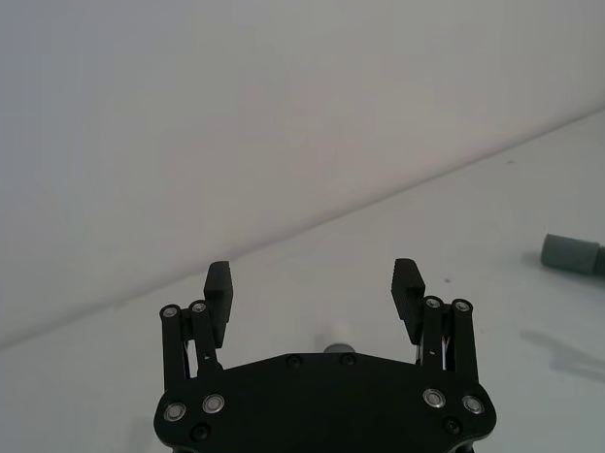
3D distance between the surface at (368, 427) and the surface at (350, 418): 0.2 inches.
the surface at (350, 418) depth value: 3.6 inches.
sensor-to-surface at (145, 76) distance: 11.9 inches.
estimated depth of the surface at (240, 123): 14.2 inches.
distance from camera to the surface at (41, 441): 10.3 inches.
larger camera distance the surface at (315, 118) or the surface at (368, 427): The surface at (315, 118).
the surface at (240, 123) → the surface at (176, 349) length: 10.7 inches.
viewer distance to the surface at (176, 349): 5.0 inches.
